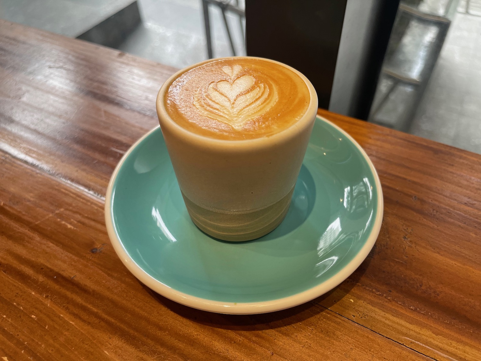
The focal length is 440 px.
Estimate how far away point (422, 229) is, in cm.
25.0
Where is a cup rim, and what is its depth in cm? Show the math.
Location: (237, 143)
Edge pixels: (156, 112), (315, 115)
Apparent span = √((315 − 156)² + (115 − 112)²) = 159 px
True span ≈ 7.1 cm
Distance = focal length × true span ÷ apparent span = 440 × 7.1 ÷ 159 = 19.6 cm
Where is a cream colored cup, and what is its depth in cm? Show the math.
Location: (237, 172)
Edge pixels: (175, 172), (298, 172)
Apparent span = 298 − 175 = 123 px
True span ≈ 5.8 cm
Distance = focal length × true span ÷ apparent span = 440 × 5.8 ÷ 123 = 20.7 cm
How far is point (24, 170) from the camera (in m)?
0.298
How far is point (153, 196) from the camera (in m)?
0.263
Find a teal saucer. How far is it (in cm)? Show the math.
Location: (257, 263)
Edge pixels: (111, 238), (380, 221)
Apparent span = √((380 − 111)² + (238 − 221)²) = 270 px
True span ≈ 14.5 cm
Distance = focal length × true span ÷ apparent span = 440 × 14.5 ÷ 270 = 23.6 cm
